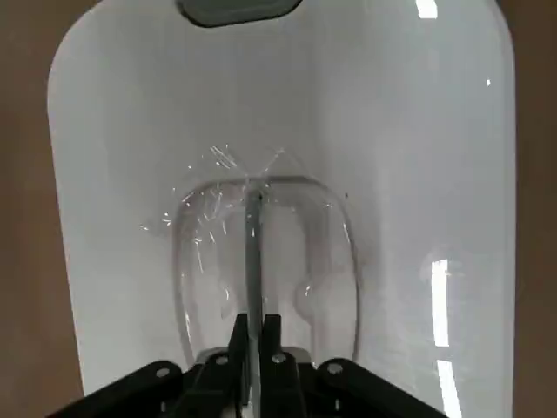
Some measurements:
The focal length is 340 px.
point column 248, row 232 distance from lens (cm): 16.6
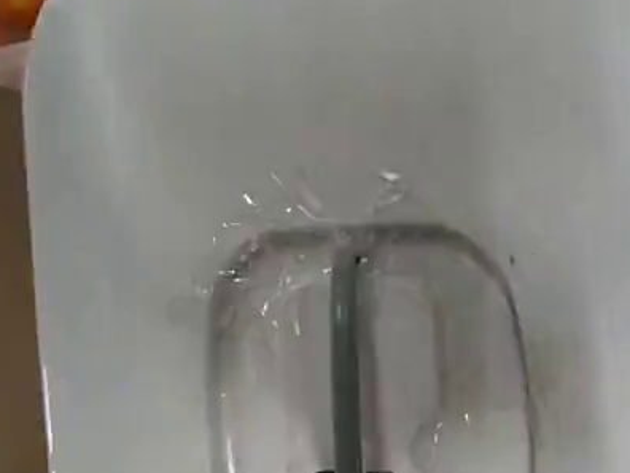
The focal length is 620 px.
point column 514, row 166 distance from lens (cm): 17.1
